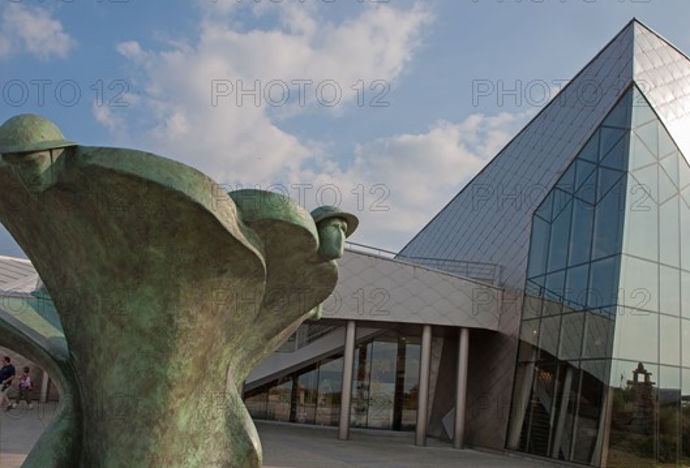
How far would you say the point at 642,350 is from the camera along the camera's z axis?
14.9 meters

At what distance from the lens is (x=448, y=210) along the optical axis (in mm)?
29846

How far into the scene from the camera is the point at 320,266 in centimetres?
473

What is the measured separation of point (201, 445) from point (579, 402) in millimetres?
12568

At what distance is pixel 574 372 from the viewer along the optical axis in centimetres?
1539

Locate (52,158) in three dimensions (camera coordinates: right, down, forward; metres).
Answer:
(-1.58, -0.41, 3.61)

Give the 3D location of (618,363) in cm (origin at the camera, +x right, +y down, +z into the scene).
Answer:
(594, 280, 1451)

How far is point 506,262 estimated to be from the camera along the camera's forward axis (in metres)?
20.4

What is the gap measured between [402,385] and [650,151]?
1218cm

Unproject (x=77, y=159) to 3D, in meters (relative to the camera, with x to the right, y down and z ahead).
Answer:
(-1.45, -0.40, 3.62)

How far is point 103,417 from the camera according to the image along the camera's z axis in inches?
161

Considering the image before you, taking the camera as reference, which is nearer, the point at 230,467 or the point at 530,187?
the point at 230,467

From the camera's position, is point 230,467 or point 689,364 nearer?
point 230,467

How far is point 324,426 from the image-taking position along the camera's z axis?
77.2ft

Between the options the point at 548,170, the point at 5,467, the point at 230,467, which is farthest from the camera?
the point at 548,170

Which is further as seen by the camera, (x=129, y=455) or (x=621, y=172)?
(x=621, y=172)

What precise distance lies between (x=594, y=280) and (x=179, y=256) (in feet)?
44.2

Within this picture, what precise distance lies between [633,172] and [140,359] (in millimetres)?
14514

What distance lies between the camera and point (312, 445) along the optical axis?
1598 cm

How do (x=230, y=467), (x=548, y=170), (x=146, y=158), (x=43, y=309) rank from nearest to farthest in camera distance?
(x=146, y=158)
(x=230, y=467)
(x=43, y=309)
(x=548, y=170)

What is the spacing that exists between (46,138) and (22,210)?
0.69 meters

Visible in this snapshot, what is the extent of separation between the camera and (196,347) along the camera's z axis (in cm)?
413

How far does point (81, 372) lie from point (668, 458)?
1435 centimetres
